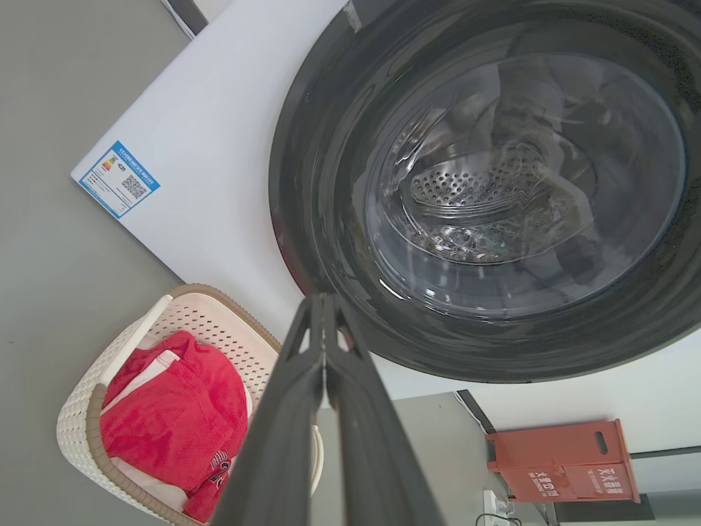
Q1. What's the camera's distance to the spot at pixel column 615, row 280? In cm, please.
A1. 41.1 centimeters

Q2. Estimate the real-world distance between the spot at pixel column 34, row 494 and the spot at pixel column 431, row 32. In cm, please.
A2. 55.3 centimeters

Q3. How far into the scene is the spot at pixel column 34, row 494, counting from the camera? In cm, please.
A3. 31.8 centimeters

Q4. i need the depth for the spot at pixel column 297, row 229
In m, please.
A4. 0.406 meters

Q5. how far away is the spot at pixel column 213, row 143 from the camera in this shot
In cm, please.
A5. 37.7 centimeters

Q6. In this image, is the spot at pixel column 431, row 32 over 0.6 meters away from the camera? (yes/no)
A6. no

